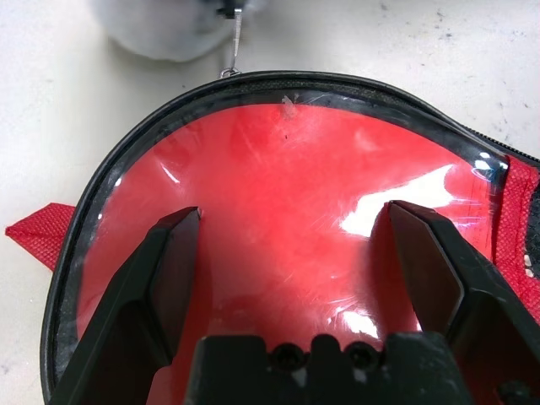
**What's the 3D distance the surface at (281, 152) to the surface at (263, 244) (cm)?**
approximately 3.7 centimeters

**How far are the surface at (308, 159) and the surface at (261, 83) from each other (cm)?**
approximately 3.9 centimeters

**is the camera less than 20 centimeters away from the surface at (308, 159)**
yes

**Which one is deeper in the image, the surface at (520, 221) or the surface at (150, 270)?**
the surface at (520, 221)

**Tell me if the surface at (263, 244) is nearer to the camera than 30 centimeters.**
yes

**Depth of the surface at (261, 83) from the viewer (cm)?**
approximately 13.9 centimeters

